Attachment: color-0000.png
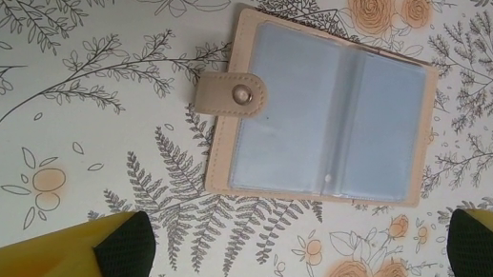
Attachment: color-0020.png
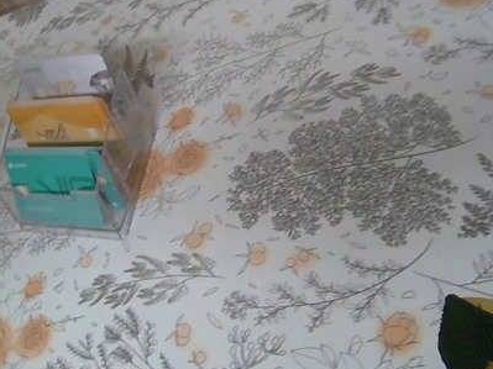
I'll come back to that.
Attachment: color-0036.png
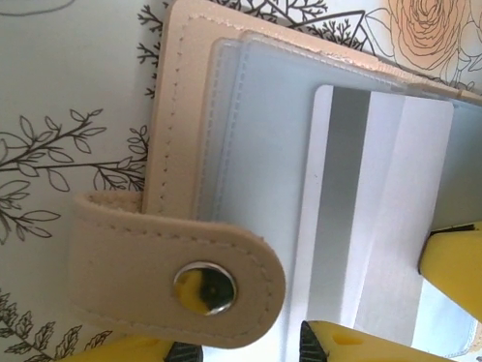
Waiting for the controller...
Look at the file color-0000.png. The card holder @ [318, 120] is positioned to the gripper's right.
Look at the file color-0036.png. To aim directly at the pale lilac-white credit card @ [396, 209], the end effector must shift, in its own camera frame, up.
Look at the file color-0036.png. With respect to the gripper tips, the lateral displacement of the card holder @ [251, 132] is 0.1 centimeters right.
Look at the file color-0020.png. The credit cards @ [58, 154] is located 28.4 centimeters from the end effector's fingertips.
